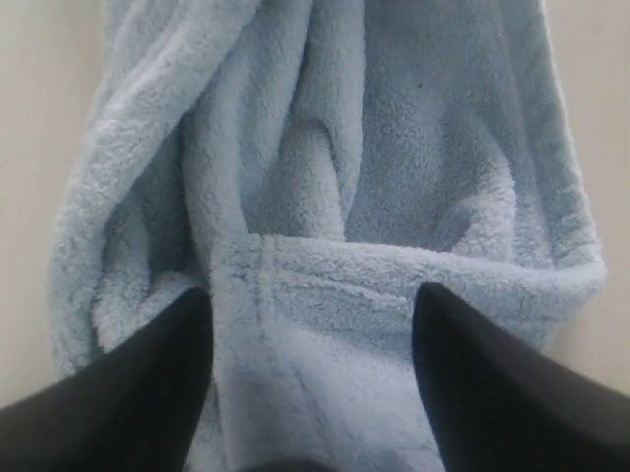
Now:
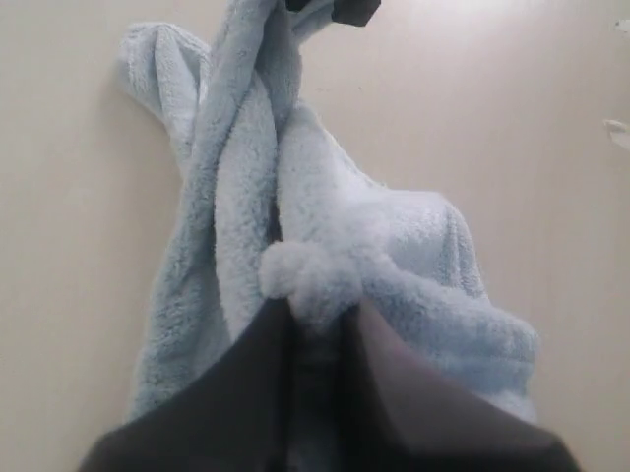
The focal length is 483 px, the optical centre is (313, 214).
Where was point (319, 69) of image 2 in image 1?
out of view
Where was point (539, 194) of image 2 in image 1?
out of view
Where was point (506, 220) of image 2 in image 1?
[610, 115]
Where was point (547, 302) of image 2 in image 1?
out of view
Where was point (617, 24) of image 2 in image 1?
out of view
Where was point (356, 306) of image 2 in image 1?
on the gripper
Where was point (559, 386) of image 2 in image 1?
out of view
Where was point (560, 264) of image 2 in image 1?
out of view
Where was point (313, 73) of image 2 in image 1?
out of view
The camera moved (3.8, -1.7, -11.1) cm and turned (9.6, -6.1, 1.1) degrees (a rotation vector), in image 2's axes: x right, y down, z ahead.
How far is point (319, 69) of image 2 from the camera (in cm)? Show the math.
In image 1: out of view, so can't triangulate
Estimated depth ~ 42.9 cm
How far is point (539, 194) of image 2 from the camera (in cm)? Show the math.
In image 1: out of view, so can't triangulate
Estimated depth ~ 35.6 cm
